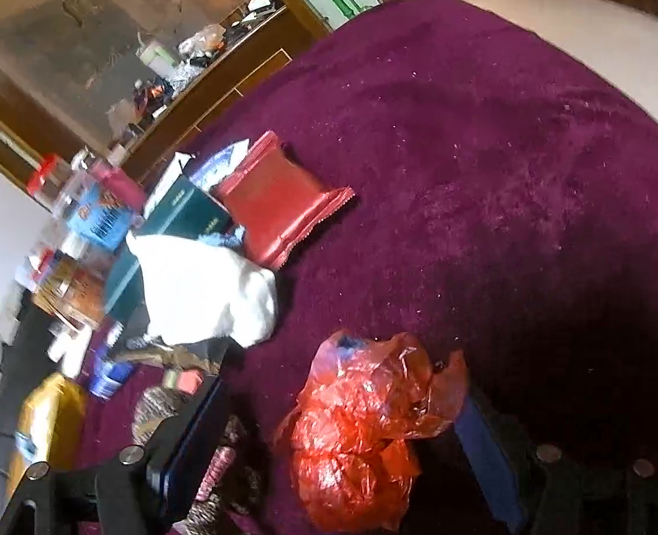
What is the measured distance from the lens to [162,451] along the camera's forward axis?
71 millimetres

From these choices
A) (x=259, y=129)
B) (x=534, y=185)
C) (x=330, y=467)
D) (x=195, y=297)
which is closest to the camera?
(x=330, y=467)

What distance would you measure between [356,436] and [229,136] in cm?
52.1

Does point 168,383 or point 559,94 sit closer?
point 559,94

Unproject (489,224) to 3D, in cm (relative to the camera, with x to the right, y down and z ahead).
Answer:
(7.1, -2.0, 14.8)

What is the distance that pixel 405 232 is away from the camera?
0.179m

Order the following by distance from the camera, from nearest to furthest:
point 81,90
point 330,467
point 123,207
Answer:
point 330,467 → point 123,207 → point 81,90

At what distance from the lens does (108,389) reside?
29.3cm

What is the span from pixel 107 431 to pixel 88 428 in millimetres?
70

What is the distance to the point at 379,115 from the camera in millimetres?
268

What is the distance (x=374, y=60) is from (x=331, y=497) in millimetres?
395

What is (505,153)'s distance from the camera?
0.164m

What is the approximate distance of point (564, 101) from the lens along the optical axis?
0.481ft

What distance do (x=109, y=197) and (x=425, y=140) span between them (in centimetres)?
55.8

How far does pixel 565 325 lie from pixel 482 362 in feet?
0.109

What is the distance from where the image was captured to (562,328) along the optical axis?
10.3cm

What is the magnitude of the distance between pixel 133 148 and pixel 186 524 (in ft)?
4.684

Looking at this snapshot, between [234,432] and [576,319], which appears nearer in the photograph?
[576,319]

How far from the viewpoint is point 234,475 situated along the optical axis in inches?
5.20

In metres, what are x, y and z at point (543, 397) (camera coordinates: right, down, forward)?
(0.070, 0.042, 0.096)

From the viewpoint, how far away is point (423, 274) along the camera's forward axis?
157 mm

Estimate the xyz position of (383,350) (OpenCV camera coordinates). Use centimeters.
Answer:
(1.7, 2.5, 10.7)

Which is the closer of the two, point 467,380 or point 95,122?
point 467,380
